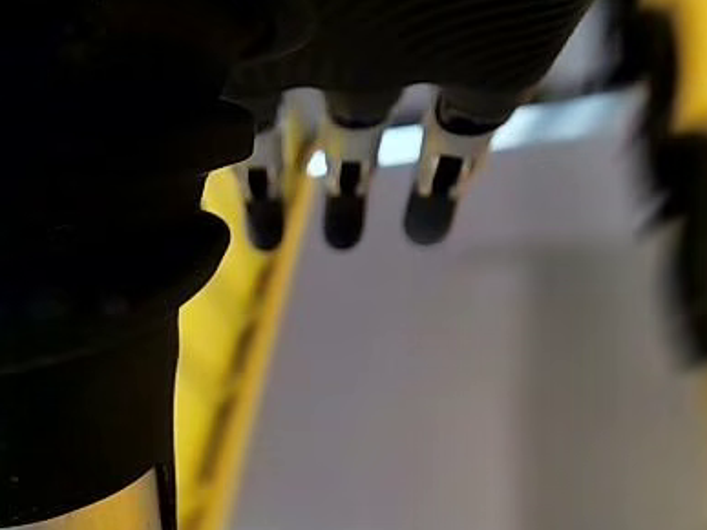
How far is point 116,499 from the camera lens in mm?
75

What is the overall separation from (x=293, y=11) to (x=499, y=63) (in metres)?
0.04

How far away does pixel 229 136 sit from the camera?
0.232 ft

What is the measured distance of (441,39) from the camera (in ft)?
0.29

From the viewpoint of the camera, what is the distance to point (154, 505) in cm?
8.3

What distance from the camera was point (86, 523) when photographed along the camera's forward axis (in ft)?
0.24

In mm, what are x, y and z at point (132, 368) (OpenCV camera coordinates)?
(-30, 14, 71)

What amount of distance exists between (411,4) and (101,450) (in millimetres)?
76

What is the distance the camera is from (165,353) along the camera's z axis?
7.7 centimetres

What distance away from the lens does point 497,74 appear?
100 mm

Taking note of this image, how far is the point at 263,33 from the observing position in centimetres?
6.9

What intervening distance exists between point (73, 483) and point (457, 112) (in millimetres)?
113

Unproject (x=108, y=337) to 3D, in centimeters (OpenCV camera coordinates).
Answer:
(-2.9, 0.9, 6.2)

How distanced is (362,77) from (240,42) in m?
0.03

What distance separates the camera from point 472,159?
16.5cm

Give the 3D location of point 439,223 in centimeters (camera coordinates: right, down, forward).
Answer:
(2.7, -1.3, 19.0)
